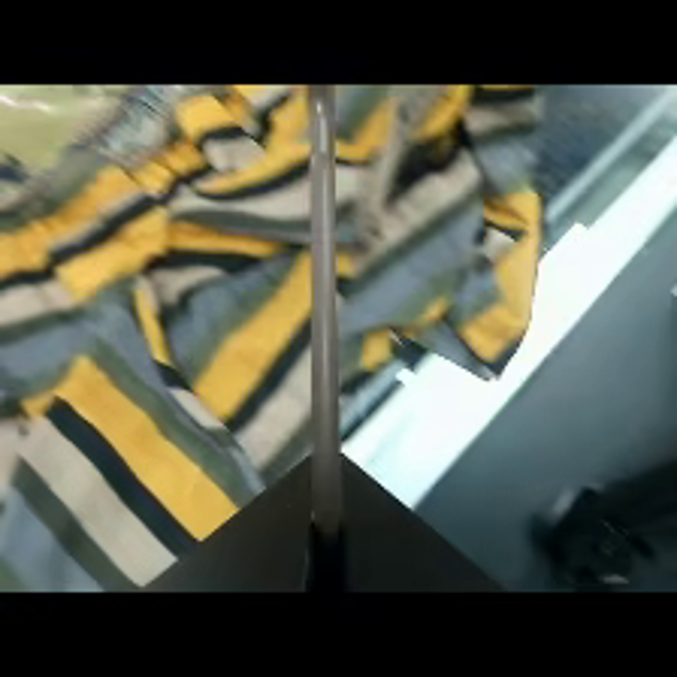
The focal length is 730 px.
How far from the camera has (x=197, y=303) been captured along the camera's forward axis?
1.542 feet

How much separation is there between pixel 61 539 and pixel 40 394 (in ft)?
0.29

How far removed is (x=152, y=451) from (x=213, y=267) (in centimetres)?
13.6

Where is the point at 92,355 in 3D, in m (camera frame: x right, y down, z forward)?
(-0.137, 0.002, 0.444)

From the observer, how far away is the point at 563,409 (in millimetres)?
520

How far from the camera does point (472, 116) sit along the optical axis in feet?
1.84

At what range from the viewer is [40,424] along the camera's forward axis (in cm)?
41.7

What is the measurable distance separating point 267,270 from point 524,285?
0.20m

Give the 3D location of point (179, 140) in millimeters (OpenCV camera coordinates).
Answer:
(-103, -160, 548)

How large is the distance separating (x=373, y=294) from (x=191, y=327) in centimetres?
13.2

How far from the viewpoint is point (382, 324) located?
0.52 metres

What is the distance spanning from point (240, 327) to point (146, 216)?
114mm

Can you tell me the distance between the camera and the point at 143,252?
1.600 feet

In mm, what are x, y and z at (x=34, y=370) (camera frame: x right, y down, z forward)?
(-168, 11, 435)

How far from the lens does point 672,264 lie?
2.011 feet

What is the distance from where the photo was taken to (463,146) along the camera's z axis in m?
0.55

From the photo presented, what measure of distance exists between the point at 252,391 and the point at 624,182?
0.41m

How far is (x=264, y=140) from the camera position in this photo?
556 mm
